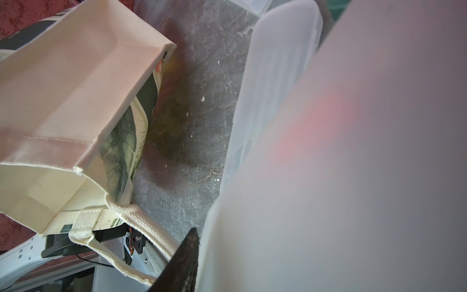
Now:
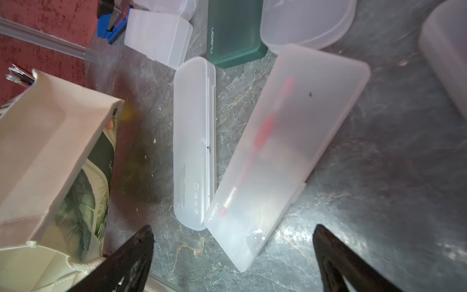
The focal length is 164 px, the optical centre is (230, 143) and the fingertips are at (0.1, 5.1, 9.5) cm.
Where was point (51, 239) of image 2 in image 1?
[95, 171]
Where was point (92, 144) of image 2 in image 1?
[142, 82]
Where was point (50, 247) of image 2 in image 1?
[93, 179]
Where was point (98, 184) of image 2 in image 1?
[141, 127]
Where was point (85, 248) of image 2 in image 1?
[121, 189]
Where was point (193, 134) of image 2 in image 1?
[266, 102]
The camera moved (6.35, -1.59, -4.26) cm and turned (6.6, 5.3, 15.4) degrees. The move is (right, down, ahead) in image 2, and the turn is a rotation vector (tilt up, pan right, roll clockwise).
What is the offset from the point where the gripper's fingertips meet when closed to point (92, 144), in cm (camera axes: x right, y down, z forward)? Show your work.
Same point in image 1: (142, 82)
Lens distortion: small
Corrected for the turn = (142, 82) rotated by (-6.6, -5.3, -15.4) degrees = (113, 128)
Disparity in x = 113 - 92 = 21 px
Pixels from centre = 113 - 230 = -117 px
Depth = (focal length · move right - pixels from centre · move ahead) / disparity = (164 · 6.35 - (-117) · (-4.26)) / 21 = (1041.4 - 498.42) / 21 = 542.98 / 21 = 25.9 cm
Right of the camera ≈ -22.0 cm
Down from the camera ≈ 0.3 cm
From the fingertips = (right, down, depth) - fingertips = (-22.0, 0.3, 25.9) - (0.1, 5.1, 9.5) = (-22.1, -4.8, 16.4) cm
Between the fingers? no
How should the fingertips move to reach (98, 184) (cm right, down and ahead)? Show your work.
Same point in image 1: (141, 127)
Lens distortion: small
Corrected for the turn = (141, 127) rotated by (-6.6, -5.3, -15.4) degrees = (121, 173)
Disparity in x = 121 - 98 = 23 px
Pixels from centre = 121 - 230 = -109 px
Depth = (focal length · move right - pixels from centre · move ahead) / disparity = (164 · 6.35 - (-109) · (-4.26)) / 23 = (1041.4 - 464.34) / 23 = 577.06 / 23 = 25.1 cm
Right of the camera ≈ -20.3 cm
Down from the camera ≈ 5.9 cm
From the fingertips = (right, down, depth) - fingertips = (-20.3, 5.9, 25.1) - (0.1, 5.1, 9.5) = (-20.4, 0.8, 15.6) cm
Between the fingers? no
